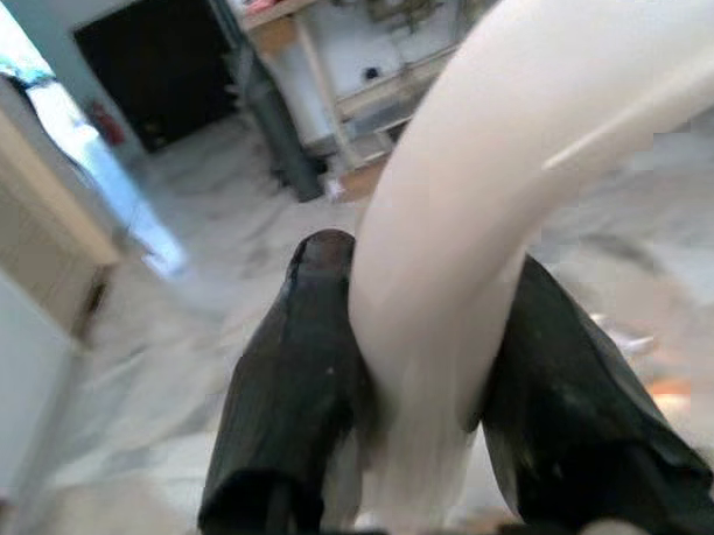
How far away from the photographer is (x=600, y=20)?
0.169 feet

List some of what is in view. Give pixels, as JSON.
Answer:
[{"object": "cream dustpan handle", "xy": [471, 275]}]

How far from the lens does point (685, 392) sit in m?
0.853

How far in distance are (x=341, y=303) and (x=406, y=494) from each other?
0.039m

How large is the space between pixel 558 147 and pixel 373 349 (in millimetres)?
34

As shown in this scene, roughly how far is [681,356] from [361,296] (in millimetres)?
1051

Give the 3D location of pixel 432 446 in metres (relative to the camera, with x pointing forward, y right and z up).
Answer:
(0.073, 0.012, -0.028)

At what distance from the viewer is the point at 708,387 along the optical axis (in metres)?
0.848

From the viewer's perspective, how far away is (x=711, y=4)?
0.162ft

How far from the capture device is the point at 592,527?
6.3 cm

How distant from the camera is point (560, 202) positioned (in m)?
0.061

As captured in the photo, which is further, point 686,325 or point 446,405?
point 686,325

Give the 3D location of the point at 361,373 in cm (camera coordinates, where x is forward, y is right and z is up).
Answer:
(6.2, 0.0, -1.4)

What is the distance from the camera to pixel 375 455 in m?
0.075

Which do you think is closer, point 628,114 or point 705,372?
point 628,114

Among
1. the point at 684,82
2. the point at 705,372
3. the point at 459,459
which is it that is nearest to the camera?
the point at 684,82

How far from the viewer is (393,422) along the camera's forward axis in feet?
0.227

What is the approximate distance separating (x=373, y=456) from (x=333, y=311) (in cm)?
2.7
